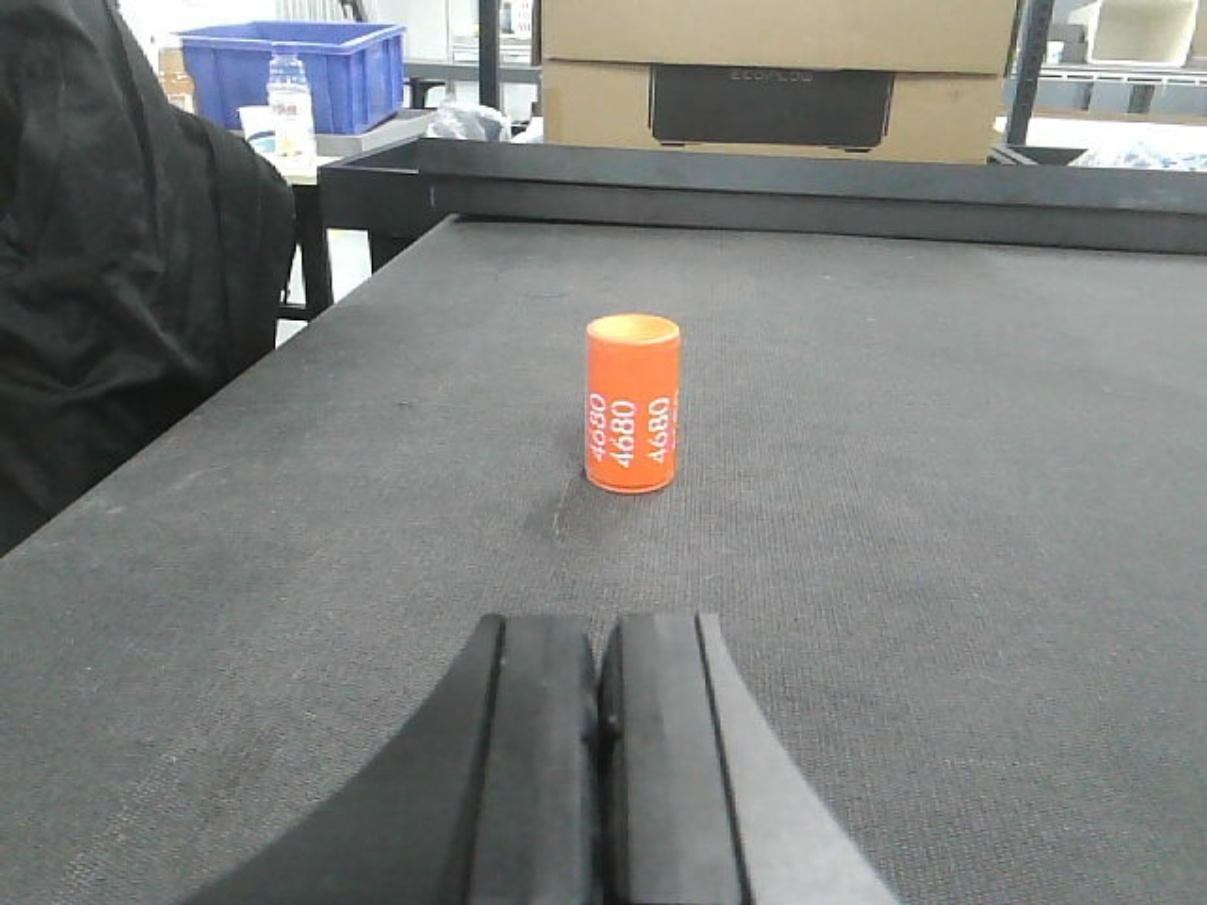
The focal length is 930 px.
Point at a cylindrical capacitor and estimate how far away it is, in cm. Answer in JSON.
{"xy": [634, 402], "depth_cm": 43.5}
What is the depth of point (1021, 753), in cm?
30.9
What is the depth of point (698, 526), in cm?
43.4
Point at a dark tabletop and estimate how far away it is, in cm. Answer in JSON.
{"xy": [981, 566], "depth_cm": 41.2}
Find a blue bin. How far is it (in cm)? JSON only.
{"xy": [359, 72], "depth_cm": 143.0}
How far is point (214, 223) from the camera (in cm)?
71.1
